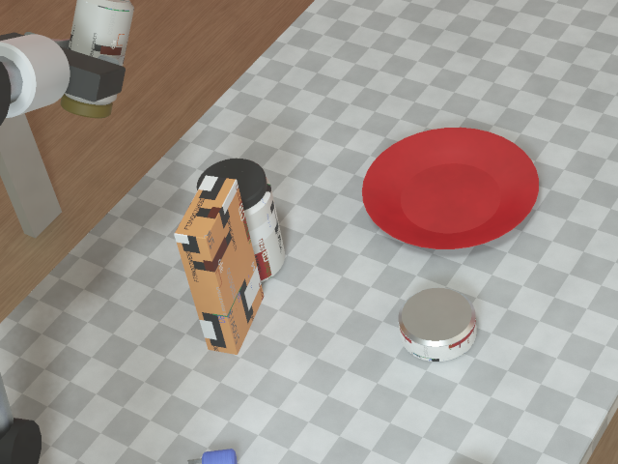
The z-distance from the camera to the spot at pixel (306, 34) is 1.83 metres.
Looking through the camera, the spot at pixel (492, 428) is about 1.31 metres away.
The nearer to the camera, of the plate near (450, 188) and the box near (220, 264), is the box.
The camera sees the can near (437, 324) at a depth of 1.37 metres.
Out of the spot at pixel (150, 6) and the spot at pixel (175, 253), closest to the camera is the spot at pixel (175, 253).
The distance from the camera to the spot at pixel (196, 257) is 1.32 metres.
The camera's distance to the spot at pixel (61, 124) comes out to 3.18 metres.
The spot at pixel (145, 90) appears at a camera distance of 3.23 metres.
